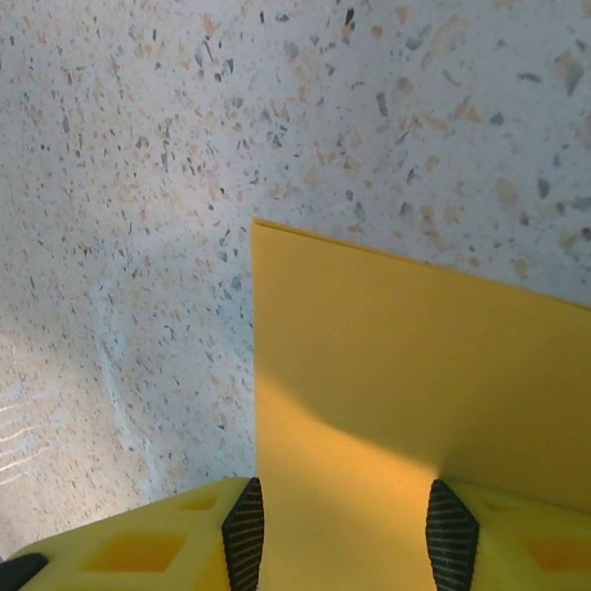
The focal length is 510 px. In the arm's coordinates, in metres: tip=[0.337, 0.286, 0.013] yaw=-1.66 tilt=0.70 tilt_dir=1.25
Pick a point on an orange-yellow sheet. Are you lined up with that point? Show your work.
Orange-yellow sheet: at (406, 372)
Where the gripper would land, going straight down: (380, 477)
Error right in the image ≈ 0.006 m
Error up in the image ≈ 0.024 m
Image right, in the arm's axes = (cos(yaw), sin(yaw)) = (cos(-1.66), sin(-1.66)) = (-0.089, -0.996)
Image up, in the arm's axes = (-sin(yaw), cos(yaw)) = (0.996, -0.089)
Move = error right × image right + error up × image up = 0.006 × (-0.089, -0.996) + 0.024 × (0.996, -0.089) = (0.023, -0.008) m
Target = tip + move = (0.337, 0.286) + (0.023, -0.008) = (0.360, 0.278) m
Length of the move = √(0.023² + (-0.008)²) = 0.024 m
Lined up (within 0.02 m)? 0.024 ≥ 0.02, so no
